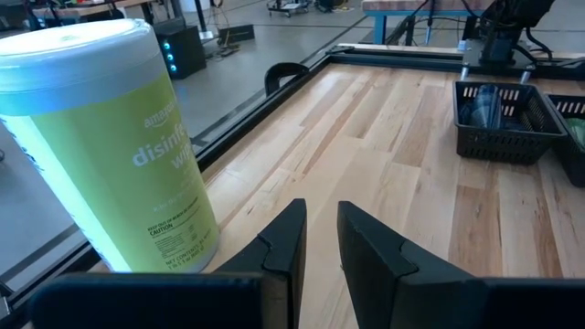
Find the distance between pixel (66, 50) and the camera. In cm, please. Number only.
15.7
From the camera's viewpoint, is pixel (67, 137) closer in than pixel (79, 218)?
yes
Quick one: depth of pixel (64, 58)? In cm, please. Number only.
15.6
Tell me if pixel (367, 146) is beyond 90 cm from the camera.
no
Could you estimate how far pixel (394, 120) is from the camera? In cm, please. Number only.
49.8
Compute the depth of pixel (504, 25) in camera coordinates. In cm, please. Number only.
55.7
